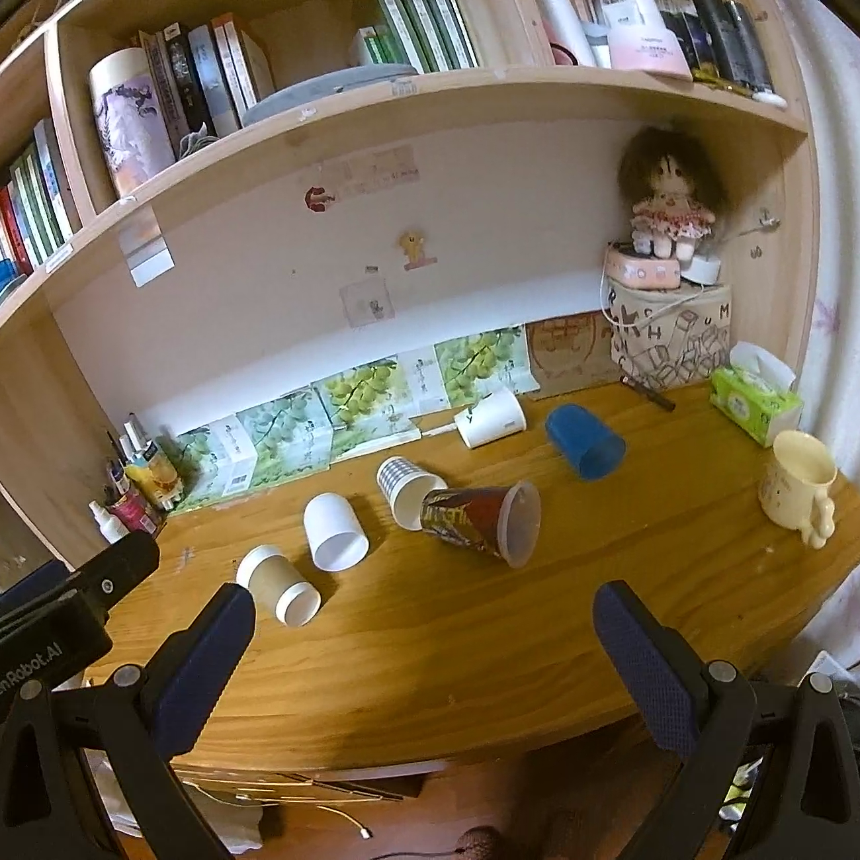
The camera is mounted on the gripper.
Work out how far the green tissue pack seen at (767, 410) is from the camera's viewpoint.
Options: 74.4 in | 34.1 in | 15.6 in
15.6 in

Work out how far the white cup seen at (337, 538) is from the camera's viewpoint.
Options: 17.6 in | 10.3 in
17.6 in

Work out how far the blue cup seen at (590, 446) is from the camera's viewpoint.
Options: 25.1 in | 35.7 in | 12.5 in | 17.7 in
17.7 in

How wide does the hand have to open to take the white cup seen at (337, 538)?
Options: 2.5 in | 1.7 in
2.5 in

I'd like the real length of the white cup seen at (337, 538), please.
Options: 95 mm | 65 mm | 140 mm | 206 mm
95 mm

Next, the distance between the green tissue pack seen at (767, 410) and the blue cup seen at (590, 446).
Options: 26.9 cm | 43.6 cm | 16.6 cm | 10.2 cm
26.9 cm

